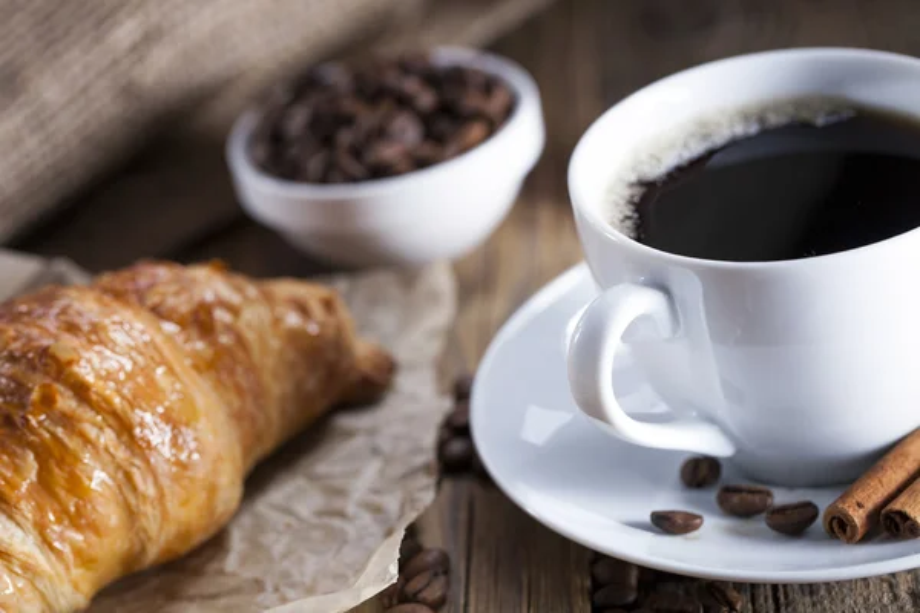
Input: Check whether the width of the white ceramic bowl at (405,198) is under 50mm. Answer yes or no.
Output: No
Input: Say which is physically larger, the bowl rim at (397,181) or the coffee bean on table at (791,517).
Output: When sizing up the coffee bean on table at (791,517) and the bowl rim at (397,181), the larger one is the bowl rim.
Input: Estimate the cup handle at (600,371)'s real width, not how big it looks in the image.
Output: The real width of the cup handle at (600,371) is roughly 24mm.
